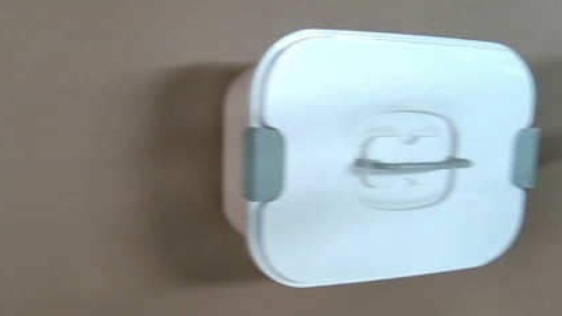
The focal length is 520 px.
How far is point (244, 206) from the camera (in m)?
0.483
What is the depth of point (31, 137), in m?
0.536
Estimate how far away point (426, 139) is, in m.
0.513
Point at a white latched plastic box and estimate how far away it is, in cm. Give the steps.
Position in the image: (379, 151)
Edge pixels: (381, 34), (381, 279)
Size in pixels = 279 - 34 = 245 px
Actual size ≈ 23.6 cm
Depth = focal length × actual size / size in pixels = 520 × 23.6 / 245 = 50.1 cm
